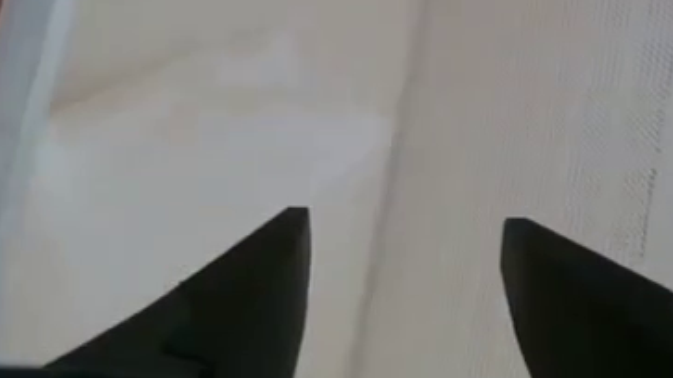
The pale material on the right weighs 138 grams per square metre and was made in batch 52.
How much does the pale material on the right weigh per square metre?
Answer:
It weighs 138 grams per square metre.
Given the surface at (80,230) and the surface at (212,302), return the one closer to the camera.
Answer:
surface at (212,302)
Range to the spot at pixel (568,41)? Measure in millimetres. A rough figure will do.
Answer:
354
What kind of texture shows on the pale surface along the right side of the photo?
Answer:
A fine mesh or woven-looking texture
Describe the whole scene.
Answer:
Two dark gripper fingers point into a blurry view of pale, off-white surfaces. A faint darker line runs roughly from top to bottom between a smoother area on the left and a finely textured area on the right. A greyish strip is visible in the upper left corner.
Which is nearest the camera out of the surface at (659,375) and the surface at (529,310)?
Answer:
surface at (659,375)
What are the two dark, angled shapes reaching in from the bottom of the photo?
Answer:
They look like the fingers of the gripper.
